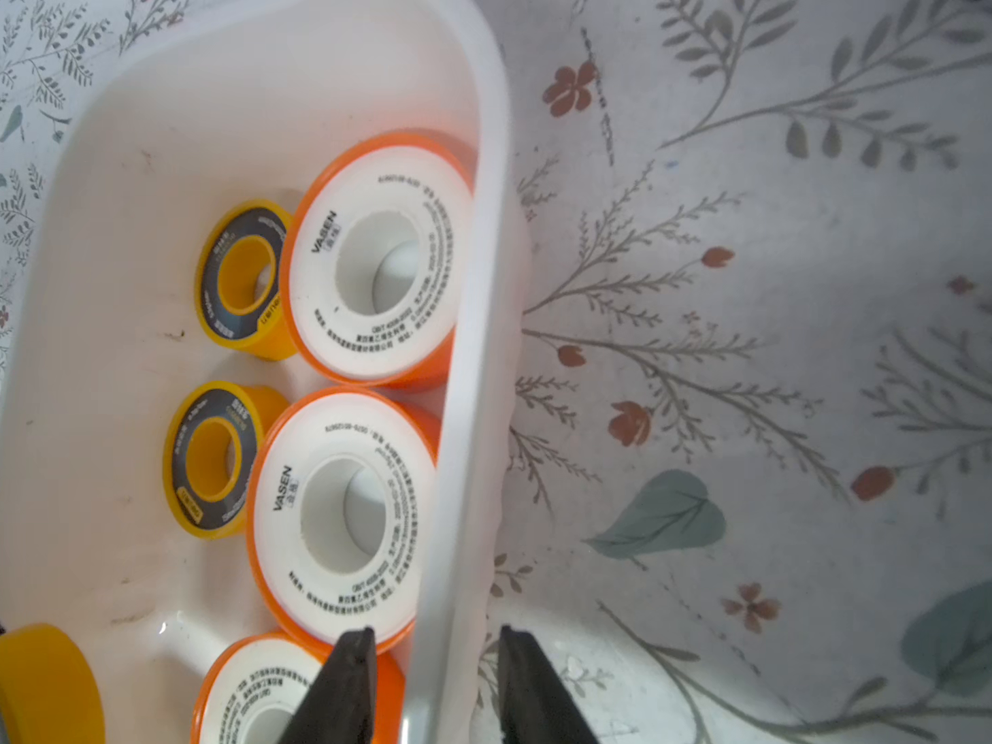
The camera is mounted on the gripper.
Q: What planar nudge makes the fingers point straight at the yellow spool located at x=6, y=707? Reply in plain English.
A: Go 4.1 in left and 1.0 in down.
